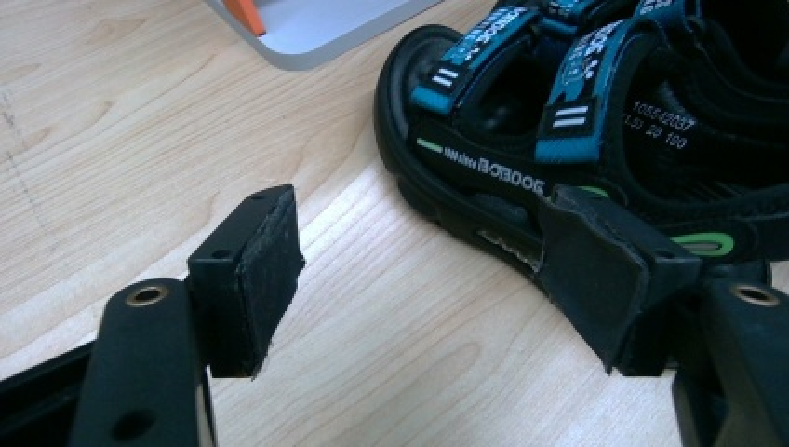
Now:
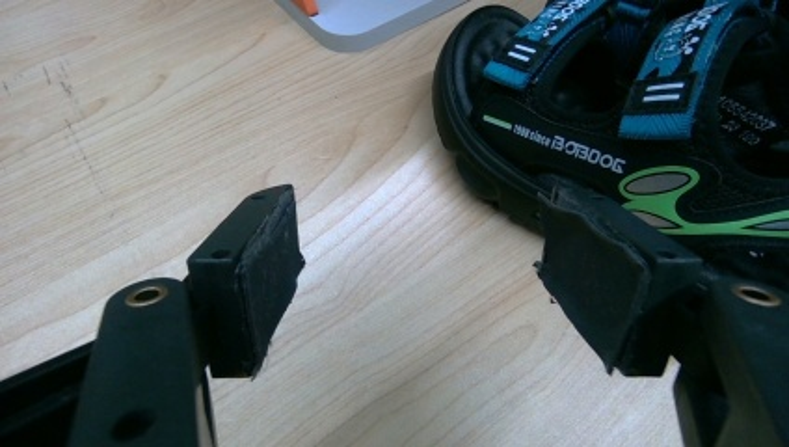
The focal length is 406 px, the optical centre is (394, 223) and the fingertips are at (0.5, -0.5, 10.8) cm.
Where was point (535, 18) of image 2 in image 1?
[461, 40]
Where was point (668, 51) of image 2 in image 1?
[572, 75]
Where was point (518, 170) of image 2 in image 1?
[454, 190]
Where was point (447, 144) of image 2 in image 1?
[388, 166]
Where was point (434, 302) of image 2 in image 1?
[377, 324]
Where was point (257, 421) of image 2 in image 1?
out of view
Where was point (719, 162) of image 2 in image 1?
[624, 184]
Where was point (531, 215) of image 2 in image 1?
[472, 232]
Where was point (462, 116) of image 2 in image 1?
[399, 139]
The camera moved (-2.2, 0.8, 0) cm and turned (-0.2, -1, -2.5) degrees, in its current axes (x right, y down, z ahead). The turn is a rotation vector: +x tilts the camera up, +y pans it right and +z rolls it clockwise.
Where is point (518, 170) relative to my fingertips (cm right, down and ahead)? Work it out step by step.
Same point in image 1: (454, 190)
Lens distortion: small
With the camera's turn undone = (454, 190) rotated by (0.2, 1, 2.5) degrees = (463, 191)
Shift in x = 463 - 518 = -55 px
Pixels from centre = 463 - 394 = 69 px
Depth = (focal length × move right - pixels from centre × move ahead) / shift = (406 × (-2.2) - 69 × 0) / (-55) = (-893.2 - 0) / (-55) = -893.2 / (-55) = 16.2 cm
Right of the camera = (x - centre x) × depth / focal length = (518 - 394) × 16.2 / 406 = 4.9 cm
Down from the camera = (y - centre y) × depth / focal length = (170 - 223) × 16.2 / 406 = -2.1 cm
Offset = (right, down, depth) - fingertips = (4.9, -2.1, 16.2) - (0.5, -0.5, 10.8) = (4.4, -1.6, 5.4) cm
Is that point where the fingertips would close? no
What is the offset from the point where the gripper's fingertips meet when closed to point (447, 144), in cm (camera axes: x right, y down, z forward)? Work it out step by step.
Same point in image 1: (388, 166)
Lens distortion: small
With the camera's turn undone = (388, 166) rotated by (0.2, 1, 2.5) degrees = (398, 165)
Shift in x = 398 - 447 = -49 px
Pixels from centre = 398 - 394 = 4 px
Depth = (focal length × move right - pixels from centre × move ahead) / shift = (406 × (-2.2) - 4 × 0) / (-49) = (-893.2 - 0) / (-49) = -893.2 / (-49) = 18.2 cm
Right of the camera = (x - centre x) × depth / focal length = (447 - 394) × 18.2 / 406 = 2.4 cm
Down from the camera = (y - centre y) × depth / focal length = (144 - 223) × 18.2 / 406 = -3.5 cm
Offset = (right, down, depth) - fingertips = (2.4, -3.5, 18.2) - (0.5, -0.5, 10.8) = (1.9, -3.0, 7.4) cm
Is that point where the fingertips would close? no
